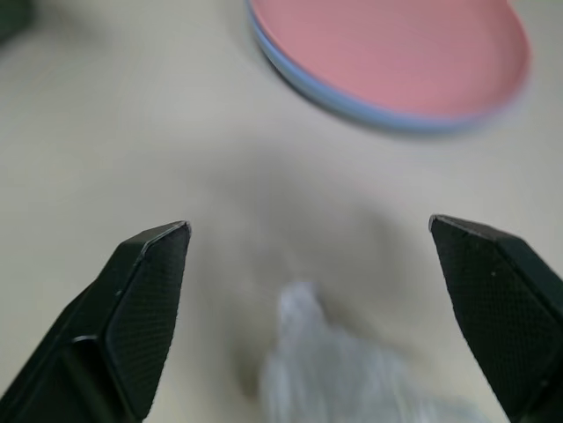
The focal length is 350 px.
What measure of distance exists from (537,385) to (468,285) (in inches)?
0.98

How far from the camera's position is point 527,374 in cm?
6.4

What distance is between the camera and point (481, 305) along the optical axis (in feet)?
0.252

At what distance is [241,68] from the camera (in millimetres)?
221

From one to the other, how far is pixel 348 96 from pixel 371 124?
0.086 feet

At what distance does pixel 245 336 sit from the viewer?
0.138m

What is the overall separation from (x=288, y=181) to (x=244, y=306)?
7.1 cm

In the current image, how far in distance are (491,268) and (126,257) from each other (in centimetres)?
7.6

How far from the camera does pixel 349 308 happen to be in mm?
148

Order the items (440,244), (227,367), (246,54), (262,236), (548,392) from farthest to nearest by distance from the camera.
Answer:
(246,54) → (262,236) → (227,367) → (440,244) → (548,392)

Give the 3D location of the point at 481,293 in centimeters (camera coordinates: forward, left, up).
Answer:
(7.7, -4.5, -1.9)

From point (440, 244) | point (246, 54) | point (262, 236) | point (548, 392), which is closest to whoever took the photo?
point (548, 392)

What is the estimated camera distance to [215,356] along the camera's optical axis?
0.130m

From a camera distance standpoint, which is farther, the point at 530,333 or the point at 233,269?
the point at 233,269

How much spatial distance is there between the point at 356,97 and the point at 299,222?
80 mm

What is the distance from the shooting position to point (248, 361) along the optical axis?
132 mm

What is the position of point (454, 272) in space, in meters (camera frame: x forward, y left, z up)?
(0.090, -0.046, -0.016)

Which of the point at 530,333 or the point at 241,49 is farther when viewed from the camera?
the point at 241,49

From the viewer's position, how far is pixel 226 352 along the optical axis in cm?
13.2

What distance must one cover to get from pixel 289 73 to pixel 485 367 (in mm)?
178

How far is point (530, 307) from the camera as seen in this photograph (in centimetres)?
6.2

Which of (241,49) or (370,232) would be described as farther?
(241,49)

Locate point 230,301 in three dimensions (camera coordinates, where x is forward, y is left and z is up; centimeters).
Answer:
(14.5, 2.0, -3.8)
